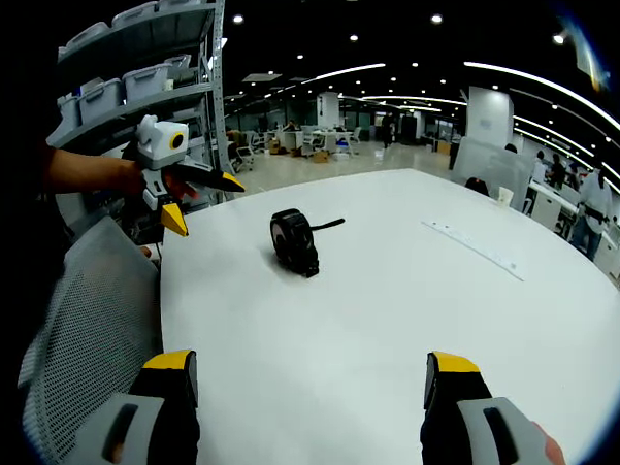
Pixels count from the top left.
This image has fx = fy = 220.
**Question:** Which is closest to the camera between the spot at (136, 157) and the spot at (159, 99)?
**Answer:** The spot at (136, 157).

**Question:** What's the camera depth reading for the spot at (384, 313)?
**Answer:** Somewhere near 0.257m.

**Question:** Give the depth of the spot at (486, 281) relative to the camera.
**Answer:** Looks like 0.286m.

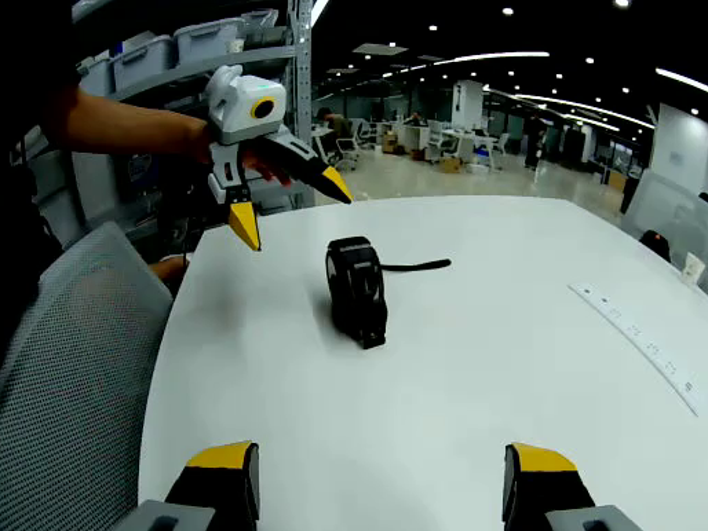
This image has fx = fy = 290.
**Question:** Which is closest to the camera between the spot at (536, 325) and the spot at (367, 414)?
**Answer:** The spot at (367, 414).

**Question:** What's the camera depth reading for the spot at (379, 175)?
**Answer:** Somewhere near 3.876m.

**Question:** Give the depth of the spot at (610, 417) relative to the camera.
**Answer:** Looks like 0.168m.

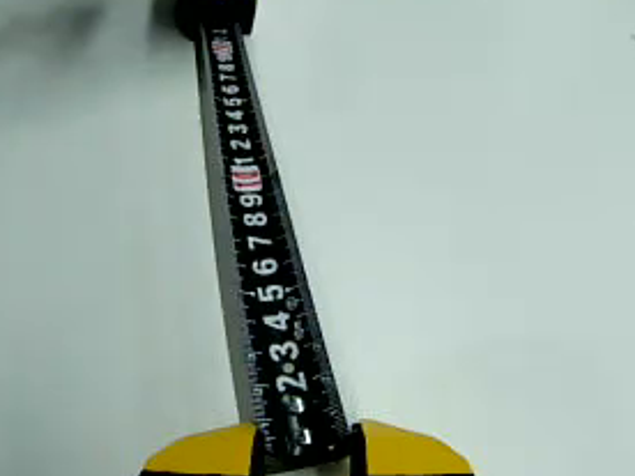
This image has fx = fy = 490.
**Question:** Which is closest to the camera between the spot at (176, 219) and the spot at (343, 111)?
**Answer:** The spot at (176, 219).

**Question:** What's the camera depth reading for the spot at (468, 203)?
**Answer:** Somewhere near 0.196m.

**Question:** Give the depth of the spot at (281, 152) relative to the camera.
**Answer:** Looks like 0.207m.

